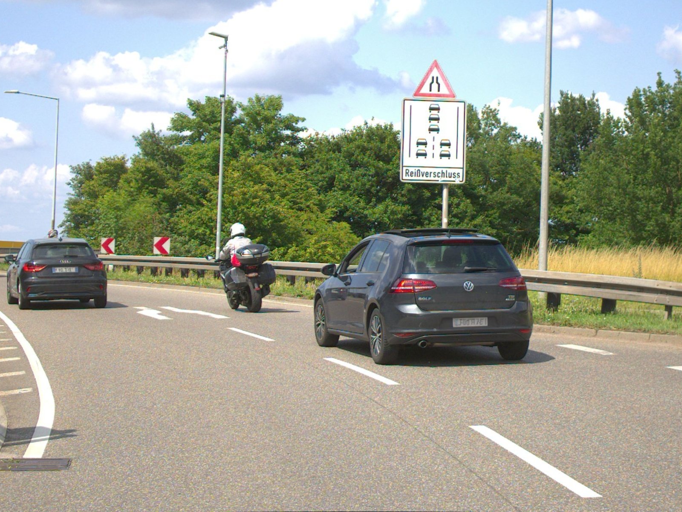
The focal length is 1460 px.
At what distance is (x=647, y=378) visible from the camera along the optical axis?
14.6 meters

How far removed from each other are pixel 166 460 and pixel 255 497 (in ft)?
5.56

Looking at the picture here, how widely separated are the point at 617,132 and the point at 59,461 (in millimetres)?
66169

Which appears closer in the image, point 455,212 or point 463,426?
point 463,426

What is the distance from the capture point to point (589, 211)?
73.2m

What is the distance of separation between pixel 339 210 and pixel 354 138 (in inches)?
232

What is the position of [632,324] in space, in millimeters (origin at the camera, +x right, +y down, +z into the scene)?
(3844, 900, 19224)

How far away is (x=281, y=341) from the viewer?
766 inches

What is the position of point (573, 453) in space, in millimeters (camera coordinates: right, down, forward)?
(1591, 1342, 9990)

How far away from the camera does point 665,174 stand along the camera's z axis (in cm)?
6952

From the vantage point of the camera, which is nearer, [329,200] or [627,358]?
[627,358]

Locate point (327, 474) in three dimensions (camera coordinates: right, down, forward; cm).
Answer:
(-9, 136, 915)

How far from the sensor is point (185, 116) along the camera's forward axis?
75853 mm

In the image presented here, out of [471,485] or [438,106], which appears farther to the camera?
[438,106]

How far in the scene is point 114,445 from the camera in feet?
34.2

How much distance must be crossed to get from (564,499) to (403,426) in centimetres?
300

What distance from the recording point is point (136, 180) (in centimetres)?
7010

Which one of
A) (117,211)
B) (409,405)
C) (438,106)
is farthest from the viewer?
(117,211)

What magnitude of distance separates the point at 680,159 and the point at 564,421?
200 feet

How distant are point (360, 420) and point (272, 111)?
205ft

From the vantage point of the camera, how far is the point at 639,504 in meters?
8.21

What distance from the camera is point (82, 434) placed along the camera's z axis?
36.5 feet

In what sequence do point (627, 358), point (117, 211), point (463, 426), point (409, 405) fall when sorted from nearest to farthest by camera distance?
1. point (463, 426)
2. point (409, 405)
3. point (627, 358)
4. point (117, 211)
